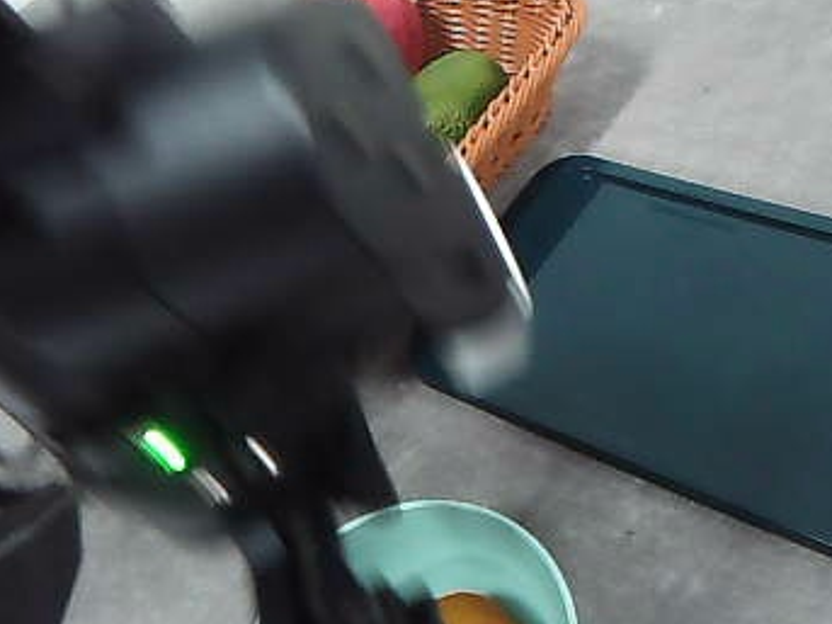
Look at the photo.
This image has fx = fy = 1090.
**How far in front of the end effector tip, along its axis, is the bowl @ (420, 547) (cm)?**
24.2

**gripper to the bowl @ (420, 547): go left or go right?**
left

